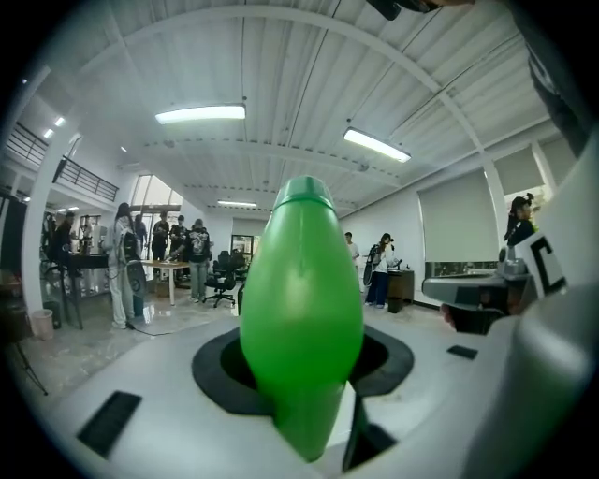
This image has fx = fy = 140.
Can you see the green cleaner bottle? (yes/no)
yes
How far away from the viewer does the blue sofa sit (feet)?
This image doesn't seem to have a blue sofa in it.
